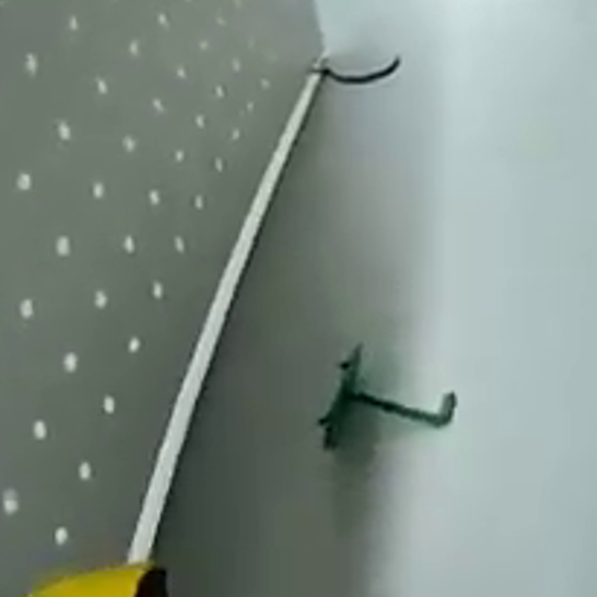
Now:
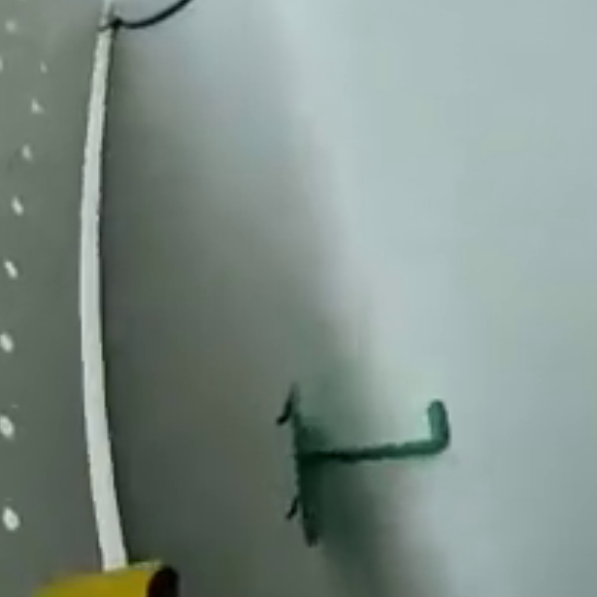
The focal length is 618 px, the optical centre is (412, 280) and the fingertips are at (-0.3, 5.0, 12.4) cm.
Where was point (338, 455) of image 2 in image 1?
[371, 400]
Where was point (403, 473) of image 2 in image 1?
[411, 430]
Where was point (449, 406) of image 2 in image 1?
[460, 400]
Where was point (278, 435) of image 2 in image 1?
[336, 372]
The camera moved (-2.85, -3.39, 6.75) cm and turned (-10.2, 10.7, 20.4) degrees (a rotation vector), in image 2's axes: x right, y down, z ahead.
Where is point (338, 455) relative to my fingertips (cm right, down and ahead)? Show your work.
Same point in image 1: (371, 400)
Lens distortion: small
With the camera's turn undone = (371, 400) rotated by (10.2, -10.7, -20.4) degrees = (282, 319)
Disparity in y = 319 - 455 = -136 px
Pixels from centre = 319 - 280 = 39 px
Depth = (focal length · move down - pixels from centre · move ahead) / disparity = (618 · (-3.39) - 39 · 6.75) / (-136) = (-2095.02 - 263.25) / (-136) = -2358.27 / (-136) = 17.3 cm
Right of the camera ≈ -2.1 cm
Down from the camera ≈ 5.1 cm
From the fingertips = (right, down, depth) - fingertips = (-2.1, 5.1, 17.3) - (-0.3, 5.0, 12.4) = (-1.8, 0.1, 4.9) cm
Is that point where the fingertips would close? no
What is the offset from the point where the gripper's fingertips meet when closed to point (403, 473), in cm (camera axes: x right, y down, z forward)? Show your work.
Same point in image 1: (411, 430)
Lens distortion: small
With the camera's turn undone = (411, 430) rotated by (10.2, -10.7, -20.4) degrees = (331, 332)
Disparity in y = 332 - 473 = -141 px
Pixels from centre = 332 - 280 = 52 px
Depth = (focal length · move down - pixels from centre · move ahead) / disparity = (618 · (-3.39) - 52 · 6.75) / (-141) = (-2095.02 - 351) / (-141) = -2446.02 / (-141) = 17.3 cm
Right of the camera ≈ -0.3 cm
Down from the camera ≈ 5.6 cm
From the fingertips = (right, down, depth) - fingertips = (-0.3, 5.6, 17.3) - (-0.3, 5.0, 12.4) = (0.0, 0.6, 4.9) cm
Is that point where the fingertips would close? no
